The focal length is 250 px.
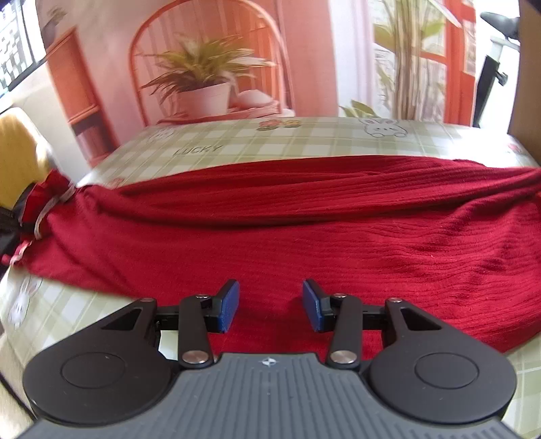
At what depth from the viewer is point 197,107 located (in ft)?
1.817

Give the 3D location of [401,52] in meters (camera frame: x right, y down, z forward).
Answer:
(0.286, -0.384, 0.399)

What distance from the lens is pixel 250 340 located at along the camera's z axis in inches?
5.98

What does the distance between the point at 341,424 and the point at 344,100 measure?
603mm

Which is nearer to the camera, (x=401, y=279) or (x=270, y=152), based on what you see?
(x=401, y=279)

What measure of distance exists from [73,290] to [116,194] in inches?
5.52

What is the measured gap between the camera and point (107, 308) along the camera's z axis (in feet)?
0.627

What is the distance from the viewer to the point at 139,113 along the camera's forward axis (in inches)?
22.57

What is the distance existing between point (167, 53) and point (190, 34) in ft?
0.244

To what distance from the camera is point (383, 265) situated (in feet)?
0.564

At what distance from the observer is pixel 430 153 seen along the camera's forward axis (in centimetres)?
28.5

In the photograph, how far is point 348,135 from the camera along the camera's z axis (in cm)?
34.6

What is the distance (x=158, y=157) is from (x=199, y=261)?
28.2cm

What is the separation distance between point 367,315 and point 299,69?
1.792 feet

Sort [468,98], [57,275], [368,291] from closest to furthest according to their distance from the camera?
[368,291]
[57,275]
[468,98]

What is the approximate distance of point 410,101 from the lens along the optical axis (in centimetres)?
47.7

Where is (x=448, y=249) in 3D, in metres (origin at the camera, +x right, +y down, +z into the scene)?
(0.149, 0.018, 0.173)

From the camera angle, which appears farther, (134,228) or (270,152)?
(270,152)

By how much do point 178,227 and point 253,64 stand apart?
0.434m

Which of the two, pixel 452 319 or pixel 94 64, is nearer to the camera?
pixel 452 319

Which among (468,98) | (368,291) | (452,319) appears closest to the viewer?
(452,319)

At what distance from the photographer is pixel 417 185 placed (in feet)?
0.720

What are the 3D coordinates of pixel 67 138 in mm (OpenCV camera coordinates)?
(-700, -309, 618)
